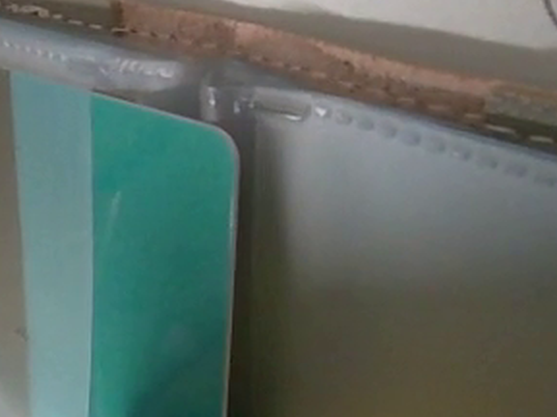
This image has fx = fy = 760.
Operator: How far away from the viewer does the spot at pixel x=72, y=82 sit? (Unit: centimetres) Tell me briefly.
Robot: Its depth is about 8.6 cm.
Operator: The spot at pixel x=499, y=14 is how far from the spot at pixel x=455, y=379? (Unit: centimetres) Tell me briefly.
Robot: About 3.3 cm apart.
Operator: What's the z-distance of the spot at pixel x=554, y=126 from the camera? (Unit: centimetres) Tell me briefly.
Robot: Approximately 6.5 cm.
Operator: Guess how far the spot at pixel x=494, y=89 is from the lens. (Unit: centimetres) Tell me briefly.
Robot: 6.7 cm, roughly.
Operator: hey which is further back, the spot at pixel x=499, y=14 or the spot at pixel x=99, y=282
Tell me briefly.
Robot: The more distant is the spot at pixel x=99, y=282.
